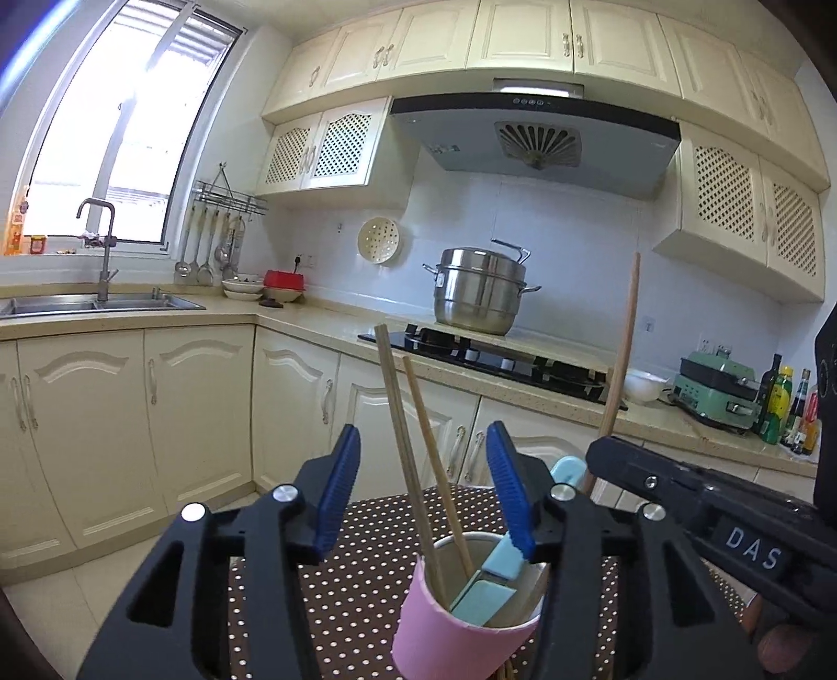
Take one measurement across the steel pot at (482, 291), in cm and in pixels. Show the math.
True size ≈ 28.3 cm
Edge pixels: (434, 302), (525, 280)
Size in the image = sqrt((525 - 434)^2 + (302 - 280)^2) = 94 px
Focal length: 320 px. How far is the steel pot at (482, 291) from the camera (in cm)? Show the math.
Depth = focal length * true size / size in the image = 320 * 28.3 / 94 = 96.3 cm
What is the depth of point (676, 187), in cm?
65.6
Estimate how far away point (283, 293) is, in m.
1.455
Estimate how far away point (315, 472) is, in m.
0.090
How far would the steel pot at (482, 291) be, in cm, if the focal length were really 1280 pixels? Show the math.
Depth = focal length * true size / size in the image = 1280 * 28.3 / 94 = 385.4 cm
